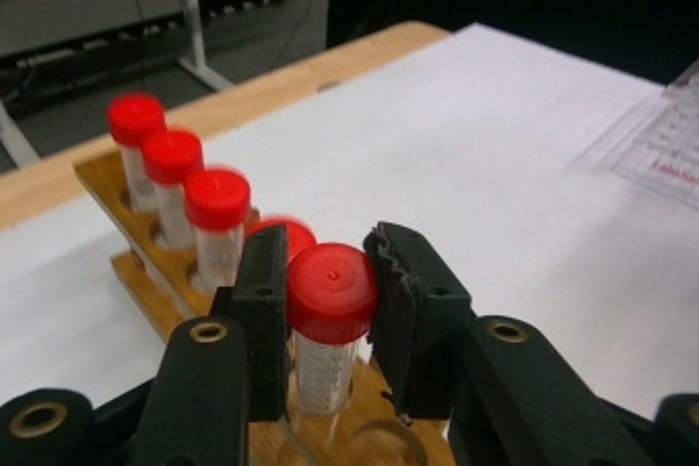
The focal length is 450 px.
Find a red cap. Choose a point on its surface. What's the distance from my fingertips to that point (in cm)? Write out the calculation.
Where the fingertips would meet: at (326, 278), depth ≈ 11.4 cm
Red cap: at (333, 287), depth ≈ 8.5 cm
Ahead = object depth - fingertip depth = 8.5 - 11.4 = -2.9 cm
Right of the fingertips ≈ -0.1 cm
Down from the fingertips ≈ 0.0 cm
Distance = √(ahead² + right² + down²) = √((-2.9)² + (-0.1)² + 0.0²) = 2.9 cm
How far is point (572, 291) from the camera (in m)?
0.283
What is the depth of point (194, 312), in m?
0.164
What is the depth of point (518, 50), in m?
0.542
